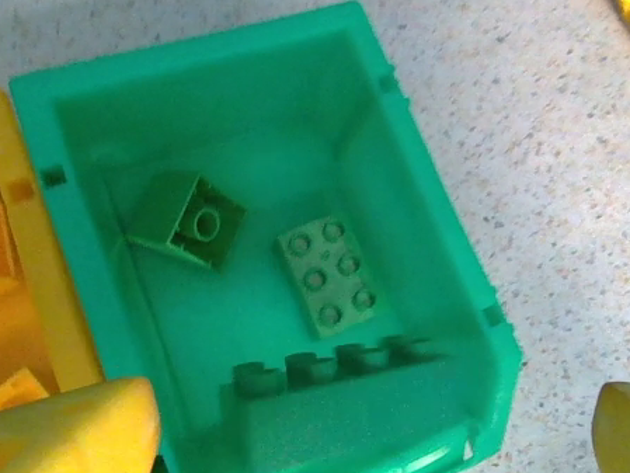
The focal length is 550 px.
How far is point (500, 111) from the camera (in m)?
0.296
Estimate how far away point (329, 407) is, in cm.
15.6
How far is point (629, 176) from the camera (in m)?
0.305
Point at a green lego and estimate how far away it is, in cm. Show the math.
Location: (187, 221)
Edges: (143, 199), (235, 238)
Span in pixels = √((235 − 143)² + (238 − 199)²) = 100 px
Actual span ≈ 4.0 cm
Distance = focal length × actual span ÷ span in pixels = 550 × 4.0 ÷ 100 = 22.0 cm
